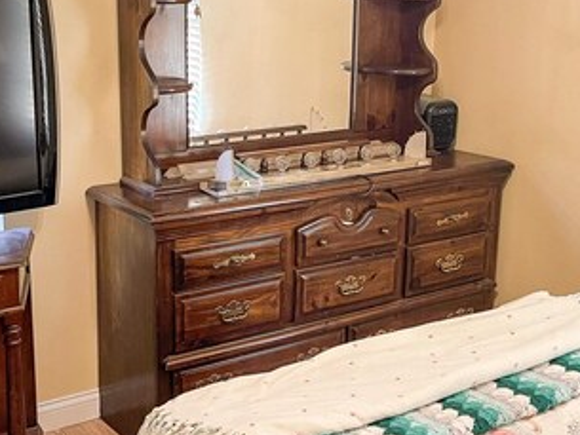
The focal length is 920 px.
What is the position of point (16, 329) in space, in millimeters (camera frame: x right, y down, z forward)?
(-814, 333, 2713)

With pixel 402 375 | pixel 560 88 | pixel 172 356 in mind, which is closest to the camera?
pixel 402 375

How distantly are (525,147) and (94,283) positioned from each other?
1.79 metres

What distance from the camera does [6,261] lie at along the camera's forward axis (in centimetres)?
262

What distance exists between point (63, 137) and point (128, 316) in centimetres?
65

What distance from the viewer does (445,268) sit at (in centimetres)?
370

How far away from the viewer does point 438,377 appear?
215 centimetres

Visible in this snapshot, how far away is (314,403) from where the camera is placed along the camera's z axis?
6.59ft

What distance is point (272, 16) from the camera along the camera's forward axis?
3476 millimetres

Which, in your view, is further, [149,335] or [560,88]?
[560,88]

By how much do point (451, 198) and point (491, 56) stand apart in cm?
63

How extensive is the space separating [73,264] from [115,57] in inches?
29.3

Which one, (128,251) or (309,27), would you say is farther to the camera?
(309,27)

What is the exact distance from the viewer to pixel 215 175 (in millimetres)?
3226

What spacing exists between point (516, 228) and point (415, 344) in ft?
5.34

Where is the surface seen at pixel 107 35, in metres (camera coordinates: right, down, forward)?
(-0.63, -0.63, 3.13)

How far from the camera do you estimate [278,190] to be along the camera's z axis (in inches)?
126

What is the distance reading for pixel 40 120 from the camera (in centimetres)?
281

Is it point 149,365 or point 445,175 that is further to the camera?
point 445,175

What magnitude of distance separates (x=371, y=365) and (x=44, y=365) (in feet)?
4.86

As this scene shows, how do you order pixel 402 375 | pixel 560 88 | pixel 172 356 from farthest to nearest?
pixel 560 88 → pixel 172 356 → pixel 402 375

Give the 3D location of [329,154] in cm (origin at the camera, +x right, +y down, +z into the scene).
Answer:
(15, -24, 357)

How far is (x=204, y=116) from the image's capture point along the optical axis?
3361mm
